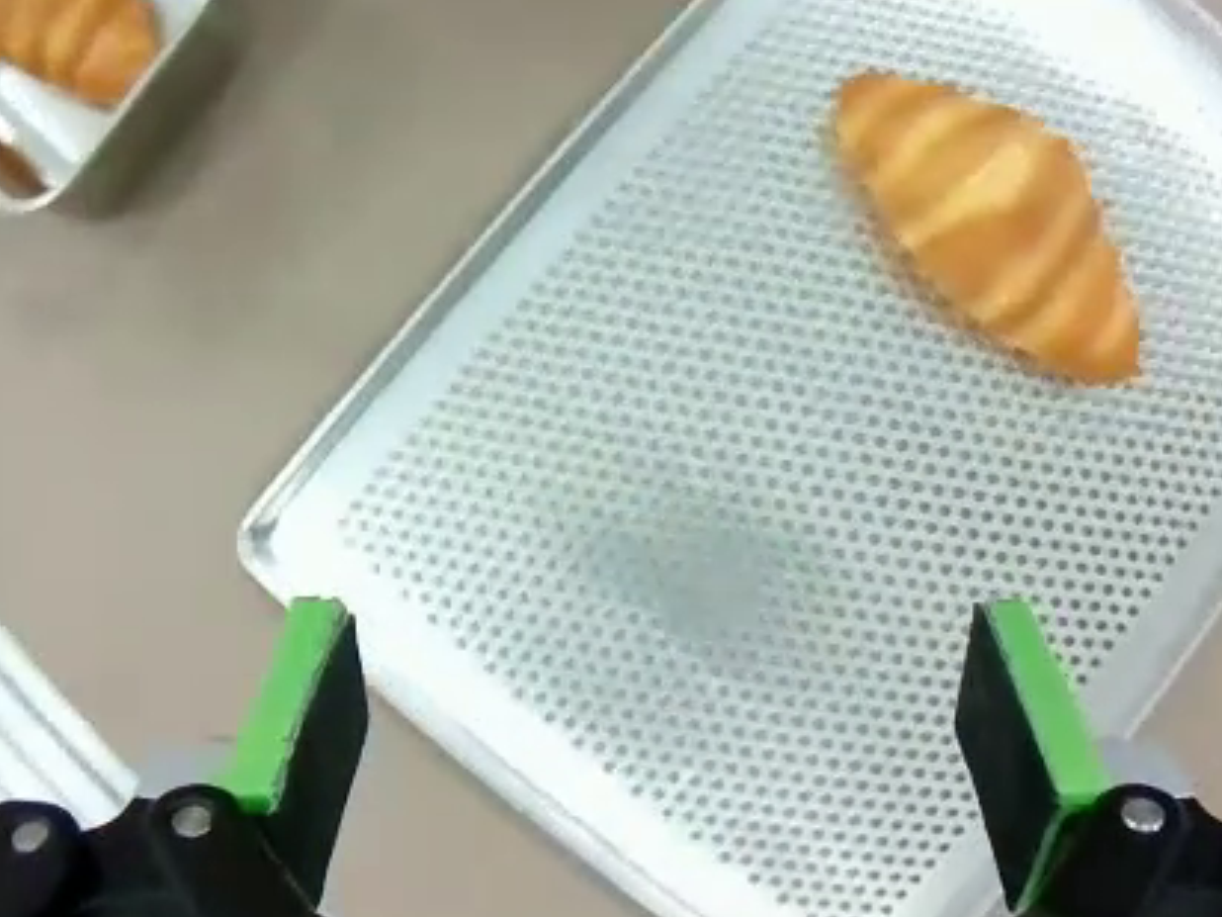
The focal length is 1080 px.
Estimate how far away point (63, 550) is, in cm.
38.3
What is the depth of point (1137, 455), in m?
0.38
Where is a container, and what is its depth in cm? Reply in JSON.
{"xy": [22, 143], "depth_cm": 40.3}
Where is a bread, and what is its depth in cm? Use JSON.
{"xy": [983, 203], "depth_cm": 34.6}
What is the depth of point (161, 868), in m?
0.08
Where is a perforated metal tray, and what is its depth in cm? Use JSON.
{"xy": [659, 514], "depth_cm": 38.2}
